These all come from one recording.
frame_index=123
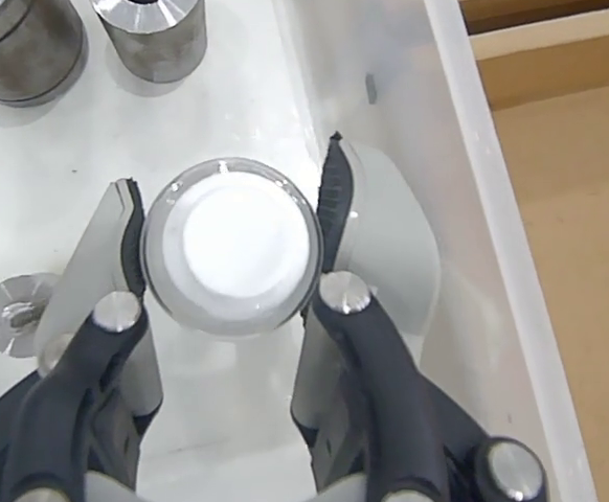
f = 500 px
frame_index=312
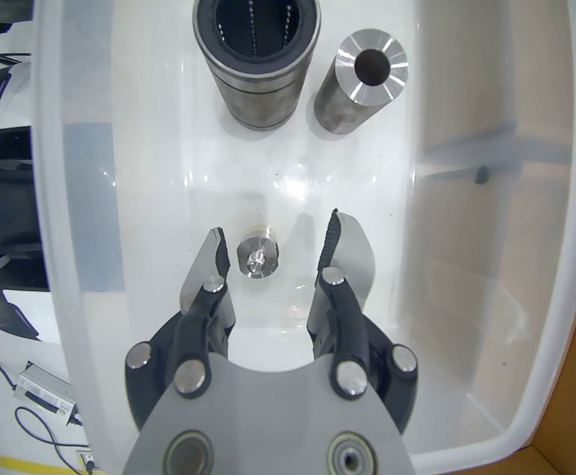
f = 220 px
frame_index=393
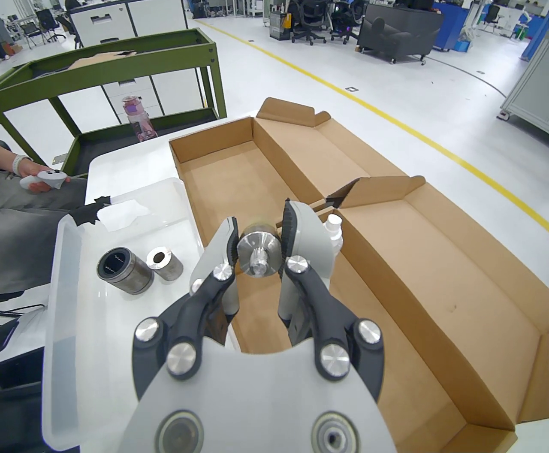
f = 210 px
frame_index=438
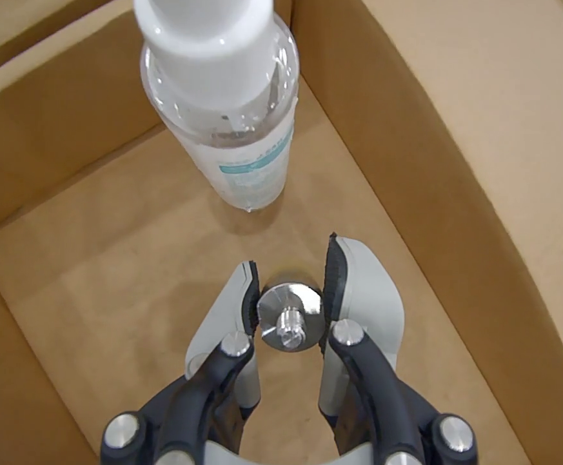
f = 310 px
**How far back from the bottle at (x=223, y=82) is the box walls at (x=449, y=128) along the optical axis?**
4.1 cm

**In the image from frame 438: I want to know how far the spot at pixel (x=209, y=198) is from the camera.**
17.1 cm

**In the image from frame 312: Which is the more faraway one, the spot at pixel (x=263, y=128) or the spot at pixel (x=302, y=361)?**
The spot at pixel (x=302, y=361)

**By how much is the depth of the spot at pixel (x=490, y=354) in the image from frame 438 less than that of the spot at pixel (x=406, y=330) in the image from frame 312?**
2.8 cm

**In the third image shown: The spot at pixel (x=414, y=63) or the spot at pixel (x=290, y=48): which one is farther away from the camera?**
The spot at pixel (x=290, y=48)

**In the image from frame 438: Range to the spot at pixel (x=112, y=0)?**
11.3 cm

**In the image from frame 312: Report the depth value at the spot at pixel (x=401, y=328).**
17.5 cm

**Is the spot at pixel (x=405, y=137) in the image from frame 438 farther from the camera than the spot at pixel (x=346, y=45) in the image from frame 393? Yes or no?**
No

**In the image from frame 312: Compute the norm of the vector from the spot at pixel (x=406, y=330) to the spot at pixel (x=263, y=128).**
19.3 cm

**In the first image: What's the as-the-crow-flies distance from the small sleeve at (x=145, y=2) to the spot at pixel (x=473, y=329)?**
14.4 cm

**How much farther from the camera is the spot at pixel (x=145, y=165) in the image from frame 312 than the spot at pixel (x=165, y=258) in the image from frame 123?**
4.9 cm

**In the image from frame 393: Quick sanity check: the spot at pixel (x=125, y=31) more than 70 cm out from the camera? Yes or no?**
Yes

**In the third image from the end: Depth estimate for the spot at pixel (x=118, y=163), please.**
14.9 cm

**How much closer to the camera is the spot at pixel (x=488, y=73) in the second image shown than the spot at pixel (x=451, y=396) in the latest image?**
5.9 cm

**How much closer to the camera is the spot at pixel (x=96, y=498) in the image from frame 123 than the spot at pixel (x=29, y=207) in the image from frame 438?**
10.7 cm

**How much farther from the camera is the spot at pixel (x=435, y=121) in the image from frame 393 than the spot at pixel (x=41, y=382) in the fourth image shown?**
164.8 cm

